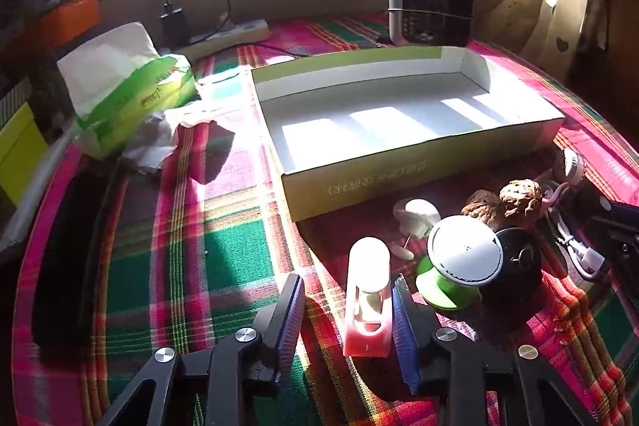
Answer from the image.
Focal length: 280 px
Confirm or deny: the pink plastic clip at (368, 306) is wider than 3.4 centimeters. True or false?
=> False
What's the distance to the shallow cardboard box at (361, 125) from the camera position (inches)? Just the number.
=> 8.1
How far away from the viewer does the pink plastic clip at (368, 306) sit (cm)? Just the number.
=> 10.2
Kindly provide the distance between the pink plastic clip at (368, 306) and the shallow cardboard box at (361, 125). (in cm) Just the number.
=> 14.7
